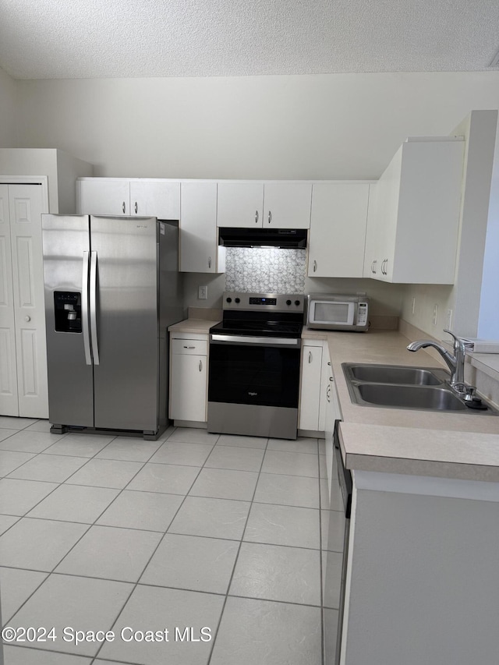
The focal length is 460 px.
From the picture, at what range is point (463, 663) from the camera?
3.63ft

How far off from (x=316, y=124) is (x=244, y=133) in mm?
633

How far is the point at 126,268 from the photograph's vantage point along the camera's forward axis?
3523mm

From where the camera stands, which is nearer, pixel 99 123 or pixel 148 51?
pixel 148 51

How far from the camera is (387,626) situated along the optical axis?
1.11m

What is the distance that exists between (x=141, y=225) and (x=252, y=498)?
2082mm

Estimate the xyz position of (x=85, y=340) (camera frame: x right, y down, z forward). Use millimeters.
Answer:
(-1272, 60, 3592)

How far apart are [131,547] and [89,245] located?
2.22 metres

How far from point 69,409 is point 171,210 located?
1.85 meters

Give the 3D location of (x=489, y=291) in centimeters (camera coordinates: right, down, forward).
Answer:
(158, -27, 305)

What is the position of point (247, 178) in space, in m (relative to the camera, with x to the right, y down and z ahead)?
(-0.02, -1.38, 4.14)

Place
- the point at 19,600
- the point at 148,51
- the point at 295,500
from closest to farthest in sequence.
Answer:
the point at 19,600 < the point at 295,500 < the point at 148,51

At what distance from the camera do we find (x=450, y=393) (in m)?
2.00

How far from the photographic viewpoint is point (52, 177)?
148 inches

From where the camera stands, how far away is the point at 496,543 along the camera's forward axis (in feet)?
3.55

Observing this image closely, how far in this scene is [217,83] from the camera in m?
4.10

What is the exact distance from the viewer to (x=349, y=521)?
3.91 ft

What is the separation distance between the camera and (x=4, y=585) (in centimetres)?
199

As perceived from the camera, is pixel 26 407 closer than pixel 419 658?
No

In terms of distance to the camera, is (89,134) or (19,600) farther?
(89,134)

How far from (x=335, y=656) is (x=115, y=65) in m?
4.37

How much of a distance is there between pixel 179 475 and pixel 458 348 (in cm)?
195

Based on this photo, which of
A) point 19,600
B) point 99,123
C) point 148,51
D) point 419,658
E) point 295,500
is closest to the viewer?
point 419,658
